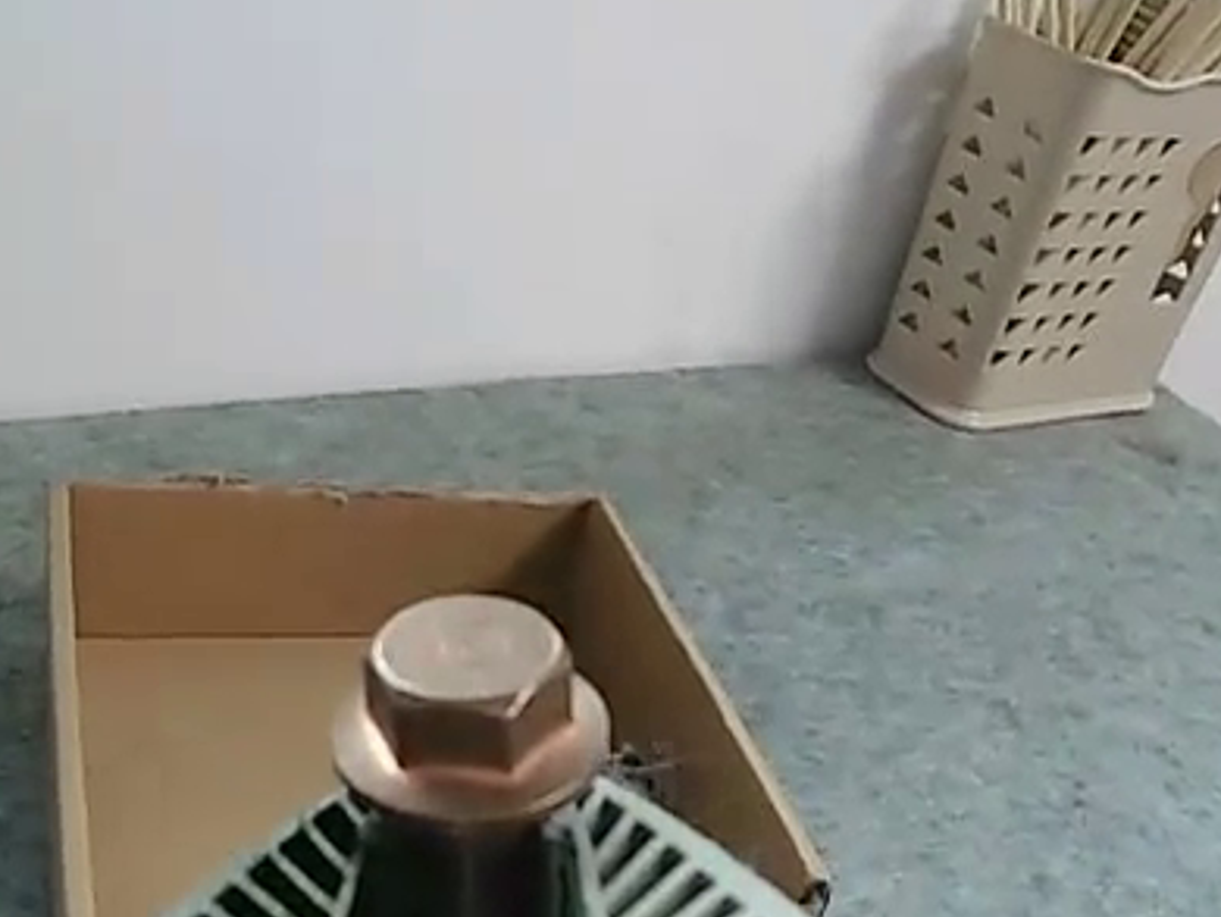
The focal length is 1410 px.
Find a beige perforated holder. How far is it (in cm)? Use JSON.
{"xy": [1087, 233], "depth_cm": 58.7}
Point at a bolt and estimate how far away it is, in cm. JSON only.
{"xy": [471, 705], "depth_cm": 10.8}
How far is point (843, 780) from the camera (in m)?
0.402
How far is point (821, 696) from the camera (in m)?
0.433
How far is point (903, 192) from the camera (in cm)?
61.6
